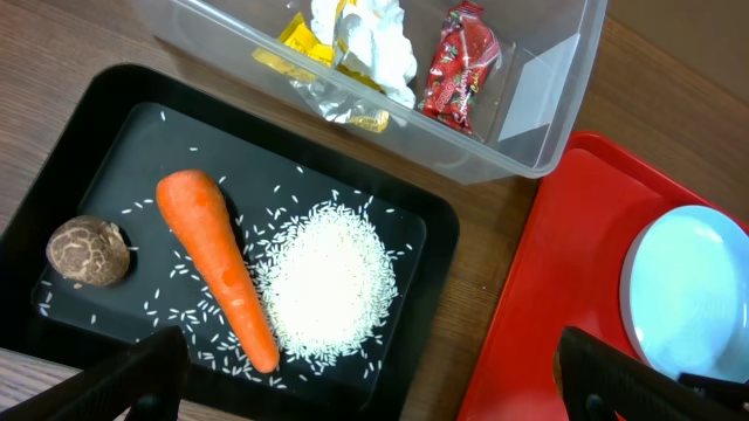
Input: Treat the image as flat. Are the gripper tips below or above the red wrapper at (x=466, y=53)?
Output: below
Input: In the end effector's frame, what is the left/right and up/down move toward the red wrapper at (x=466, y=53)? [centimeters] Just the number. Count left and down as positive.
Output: (-7.8, -5.2)
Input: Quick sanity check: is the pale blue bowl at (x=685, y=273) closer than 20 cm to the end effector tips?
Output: nope
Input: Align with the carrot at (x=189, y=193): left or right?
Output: left
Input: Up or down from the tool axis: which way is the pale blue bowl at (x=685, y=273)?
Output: down
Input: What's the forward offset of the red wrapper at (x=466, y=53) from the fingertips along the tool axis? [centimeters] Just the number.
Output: 27.8
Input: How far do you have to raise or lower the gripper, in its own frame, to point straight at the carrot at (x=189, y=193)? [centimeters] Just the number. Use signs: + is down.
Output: 2.5
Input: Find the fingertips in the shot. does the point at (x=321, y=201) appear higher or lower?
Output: higher
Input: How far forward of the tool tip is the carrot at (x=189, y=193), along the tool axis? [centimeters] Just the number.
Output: 15.3
